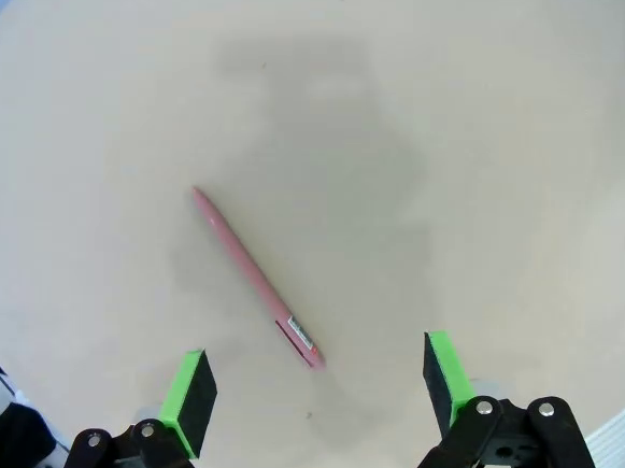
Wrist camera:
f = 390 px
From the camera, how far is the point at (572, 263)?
23.2 cm

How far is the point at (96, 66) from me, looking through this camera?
20.0 cm

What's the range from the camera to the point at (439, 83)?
20.1 cm

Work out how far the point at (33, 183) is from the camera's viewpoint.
22.4 cm

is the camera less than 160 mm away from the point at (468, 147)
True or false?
False

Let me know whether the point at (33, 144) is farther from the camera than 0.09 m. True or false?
True

